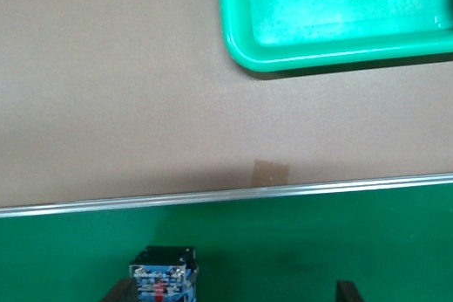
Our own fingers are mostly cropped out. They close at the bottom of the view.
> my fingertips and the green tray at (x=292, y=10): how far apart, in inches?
Around 8.2 inches.
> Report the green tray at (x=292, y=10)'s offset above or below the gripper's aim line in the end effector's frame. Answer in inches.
Up: 6.6 inches.
